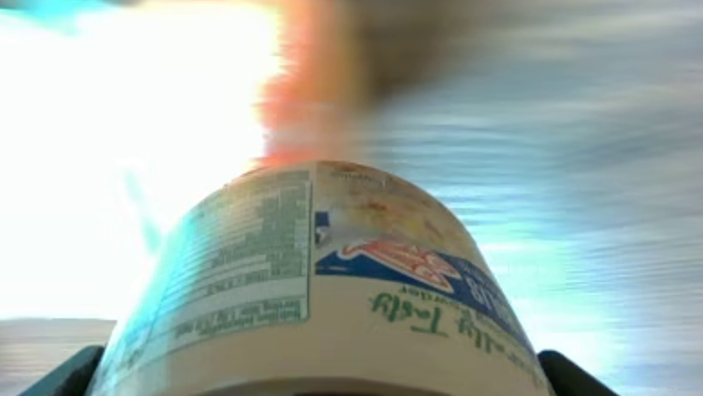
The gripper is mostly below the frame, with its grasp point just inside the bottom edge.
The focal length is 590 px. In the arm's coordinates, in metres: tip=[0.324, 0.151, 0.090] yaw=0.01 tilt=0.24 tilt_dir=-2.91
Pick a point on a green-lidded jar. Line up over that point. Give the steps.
Green-lidded jar: at (320, 366)
Where the gripper would land: (405, 140)
Error right in the picture ≈ 0.004 m
Error up in the picture ≈ 0.026 m, after correcting for the viewing angle (in raw pixels, the point is below the landing spot)
Picture right, in the arm's axes = (cos(yaw), sin(yaw)) = (cos(0.01), sin(0.01)) = (1.000, 0.010)
Picture up, in the arm's axes = (-sin(yaw), cos(yaw)) = (-0.010, 1.000)
Move = error right × picture right + error up × picture up = 0.004 × (1.000, 0.010) + 0.026 × (-0.010, 1.000) = (0.004, 0.026) m
New position = tip + move = (0.324, 0.151) + (0.004, 0.026) = (0.328, 0.177) m
Length of the move = √(0.004² + 0.026²) = 0.026 m
Lined up before the move (within 0.02 m)? 0.026 ≥ 0.02, so no
